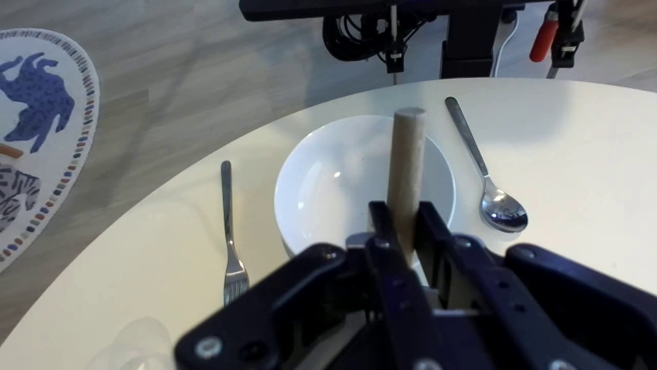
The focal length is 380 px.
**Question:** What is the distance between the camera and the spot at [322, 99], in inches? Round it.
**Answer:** The distance from the camera to the spot at [322, 99] is 58in.

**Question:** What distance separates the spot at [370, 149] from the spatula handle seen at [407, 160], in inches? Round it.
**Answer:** The Euclidean distance from the spot at [370, 149] to the spatula handle seen at [407, 160] measures 11in.

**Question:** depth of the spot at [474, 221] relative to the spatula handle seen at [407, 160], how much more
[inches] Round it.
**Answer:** In this image, the spot at [474, 221] is behind the spatula handle seen at [407, 160] by roughly 9in.

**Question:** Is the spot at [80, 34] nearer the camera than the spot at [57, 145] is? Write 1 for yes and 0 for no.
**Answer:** 0

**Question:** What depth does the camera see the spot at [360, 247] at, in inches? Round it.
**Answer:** The scene depth at the spot at [360, 247] is 5in.

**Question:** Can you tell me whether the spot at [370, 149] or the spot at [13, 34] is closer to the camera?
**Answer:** When the spot at [370, 149] and the spot at [13, 34] are compared by distance to the camera, the closer is the spot at [370, 149].

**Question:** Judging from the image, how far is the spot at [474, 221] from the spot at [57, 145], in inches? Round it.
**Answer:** The direct distance between the spot at [474, 221] and the spot at [57, 145] works out to 70in.

